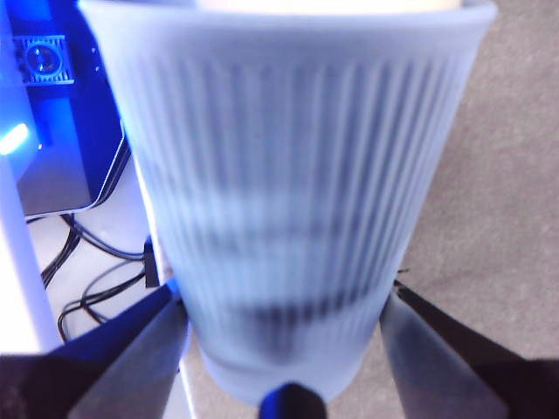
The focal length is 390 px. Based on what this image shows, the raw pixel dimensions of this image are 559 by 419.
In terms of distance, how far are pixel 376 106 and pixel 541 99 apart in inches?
6.76

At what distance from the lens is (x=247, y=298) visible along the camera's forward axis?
0.088m

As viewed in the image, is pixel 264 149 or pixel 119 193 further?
pixel 119 193

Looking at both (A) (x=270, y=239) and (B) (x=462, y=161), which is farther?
(B) (x=462, y=161)

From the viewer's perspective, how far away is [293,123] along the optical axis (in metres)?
0.061

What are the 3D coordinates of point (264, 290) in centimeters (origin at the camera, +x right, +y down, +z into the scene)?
(-0.5, 1.8, 8.5)

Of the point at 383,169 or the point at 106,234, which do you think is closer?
the point at 383,169

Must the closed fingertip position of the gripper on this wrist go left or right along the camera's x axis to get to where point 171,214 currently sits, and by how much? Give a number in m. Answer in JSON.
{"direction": "left", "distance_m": 0.023}

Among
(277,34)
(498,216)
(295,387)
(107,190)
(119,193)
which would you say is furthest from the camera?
(119,193)

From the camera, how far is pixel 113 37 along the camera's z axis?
0.199 feet

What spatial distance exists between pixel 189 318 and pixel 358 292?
55 millimetres

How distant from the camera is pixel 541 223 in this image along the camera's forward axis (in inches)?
8.54

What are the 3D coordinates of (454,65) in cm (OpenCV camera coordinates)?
(2.7, -2.3, 6.4)

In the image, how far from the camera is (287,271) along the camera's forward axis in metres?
0.081

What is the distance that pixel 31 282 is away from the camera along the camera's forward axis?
0.154m

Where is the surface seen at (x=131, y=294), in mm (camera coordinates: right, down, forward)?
(-374, 209, 955)

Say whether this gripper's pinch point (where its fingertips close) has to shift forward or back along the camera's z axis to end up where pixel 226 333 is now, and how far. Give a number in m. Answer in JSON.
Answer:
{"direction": "back", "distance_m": 0.034}

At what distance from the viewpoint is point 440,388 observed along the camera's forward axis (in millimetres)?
90

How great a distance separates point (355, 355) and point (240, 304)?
0.151 ft

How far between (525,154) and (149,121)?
0.194 meters

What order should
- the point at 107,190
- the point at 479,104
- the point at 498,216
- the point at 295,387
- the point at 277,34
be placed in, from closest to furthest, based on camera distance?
the point at 277,34, the point at 295,387, the point at 479,104, the point at 498,216, the point at 107,190

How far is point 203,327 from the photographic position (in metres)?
0.107

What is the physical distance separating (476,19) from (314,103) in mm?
28

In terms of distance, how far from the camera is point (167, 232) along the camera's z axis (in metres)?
0.087

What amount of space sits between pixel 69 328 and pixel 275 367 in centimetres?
100.4

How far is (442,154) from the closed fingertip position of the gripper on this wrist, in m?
0.102

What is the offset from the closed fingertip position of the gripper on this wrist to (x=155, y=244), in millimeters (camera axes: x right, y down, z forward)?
(-49, -12, 15)
